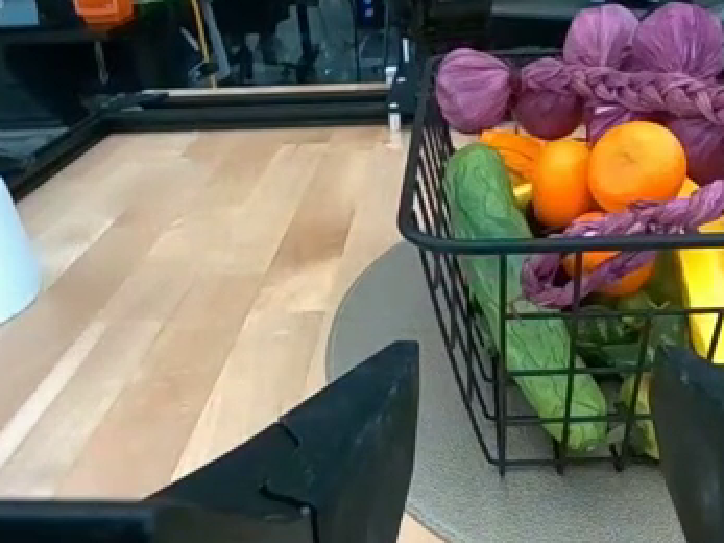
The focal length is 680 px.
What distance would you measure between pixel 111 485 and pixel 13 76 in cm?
243.0

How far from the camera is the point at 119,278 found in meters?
0.486

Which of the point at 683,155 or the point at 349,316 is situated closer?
the point at 683,155

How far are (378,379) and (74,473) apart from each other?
0.280 m

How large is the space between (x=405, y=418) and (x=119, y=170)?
636mm

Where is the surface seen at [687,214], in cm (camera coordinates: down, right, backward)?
(-2.0, 11.6, -22.6)

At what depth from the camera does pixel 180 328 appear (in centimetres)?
42.1

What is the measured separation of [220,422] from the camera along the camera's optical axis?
34.2cm

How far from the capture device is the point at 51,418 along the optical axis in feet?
1.187

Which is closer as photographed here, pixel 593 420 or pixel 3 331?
pixel 593 420

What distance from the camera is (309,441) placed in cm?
7.2

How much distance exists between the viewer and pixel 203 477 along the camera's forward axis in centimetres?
6.7

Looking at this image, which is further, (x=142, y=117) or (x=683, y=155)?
(x=142, y=117)

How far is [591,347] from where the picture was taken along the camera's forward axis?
263mm

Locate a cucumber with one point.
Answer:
(501, 272)

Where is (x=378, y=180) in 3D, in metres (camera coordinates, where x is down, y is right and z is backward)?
(-0.079, 0.016, -0.592)

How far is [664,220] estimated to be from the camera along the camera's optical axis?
0.231m

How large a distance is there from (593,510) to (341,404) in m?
0.226
